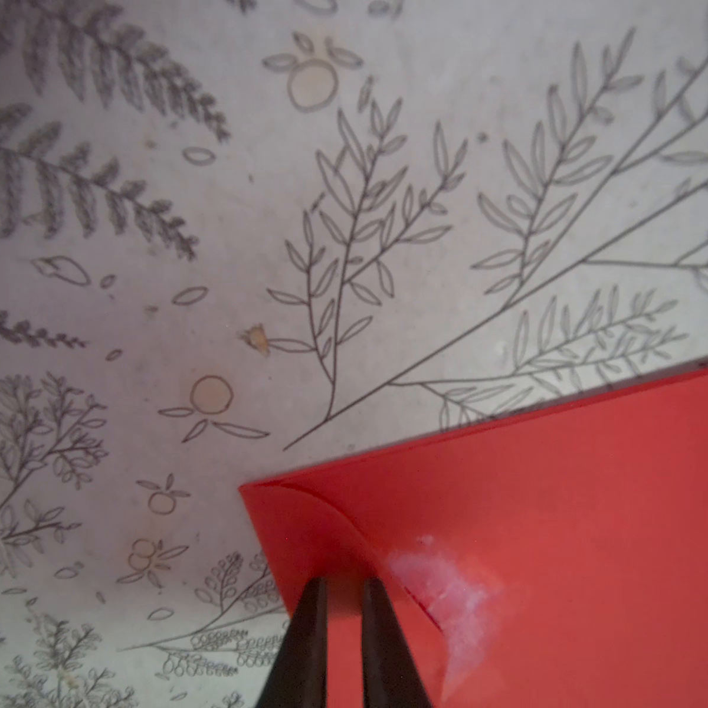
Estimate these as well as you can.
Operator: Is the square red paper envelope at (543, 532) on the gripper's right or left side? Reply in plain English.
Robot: It's right for the square red paper envelope at (543, 532).
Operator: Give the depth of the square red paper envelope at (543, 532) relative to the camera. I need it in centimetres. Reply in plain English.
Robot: Maybe 8.9 centimeters.
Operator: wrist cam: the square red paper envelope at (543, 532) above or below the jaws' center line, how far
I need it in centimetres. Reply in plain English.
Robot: Shift 1.7 centimeters up to line up.
